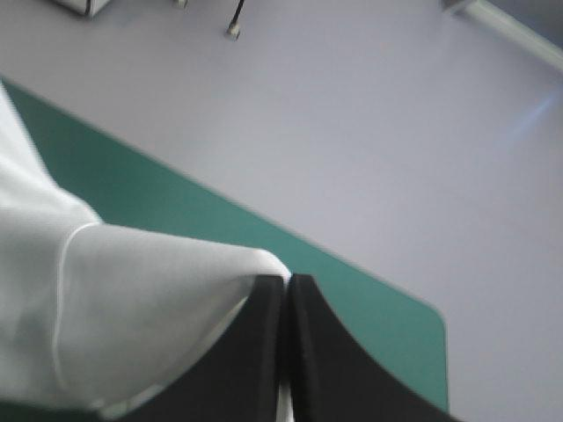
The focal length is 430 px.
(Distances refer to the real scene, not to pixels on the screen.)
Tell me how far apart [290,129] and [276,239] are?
1420 millimetres

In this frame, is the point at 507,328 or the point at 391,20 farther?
the point at 391,20

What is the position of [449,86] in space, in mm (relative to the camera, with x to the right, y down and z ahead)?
(1279, -792, 3322)

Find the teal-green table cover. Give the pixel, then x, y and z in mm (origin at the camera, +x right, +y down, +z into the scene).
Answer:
(176, 198), at (-168, 12, 700)

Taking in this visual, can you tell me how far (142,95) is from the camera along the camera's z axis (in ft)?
5.97

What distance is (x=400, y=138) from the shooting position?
99.01 inches

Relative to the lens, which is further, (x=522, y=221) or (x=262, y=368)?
(x=522, y=221)

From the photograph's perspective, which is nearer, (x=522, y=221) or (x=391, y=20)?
(x=522, y=221)

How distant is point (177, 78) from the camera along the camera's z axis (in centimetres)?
199.3

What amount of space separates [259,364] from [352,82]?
2.75 metres

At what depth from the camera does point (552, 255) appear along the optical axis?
7.886 ft

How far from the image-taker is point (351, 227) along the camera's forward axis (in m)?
1.82

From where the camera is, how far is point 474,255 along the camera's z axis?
208.6cm

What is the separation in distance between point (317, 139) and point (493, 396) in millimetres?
1285

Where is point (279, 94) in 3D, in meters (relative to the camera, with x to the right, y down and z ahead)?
(-0.007, -0.502, 2.262)

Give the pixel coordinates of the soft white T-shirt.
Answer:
[131, 308]

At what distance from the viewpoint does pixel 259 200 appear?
1.69m

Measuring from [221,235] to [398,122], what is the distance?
215.7 cm

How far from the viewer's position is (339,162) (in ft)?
6.86
